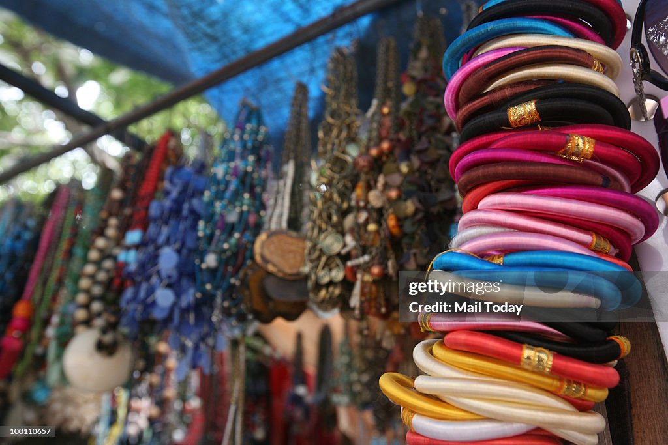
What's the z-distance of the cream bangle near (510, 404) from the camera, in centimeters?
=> The cream bangle near (510, 404) sits about 23.2 cm away.
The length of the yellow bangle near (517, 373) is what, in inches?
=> That's around 2.6 in.
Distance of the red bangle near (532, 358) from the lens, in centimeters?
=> About 23.1 cm.
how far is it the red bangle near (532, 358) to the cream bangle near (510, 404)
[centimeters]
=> Around 1.9 cm.
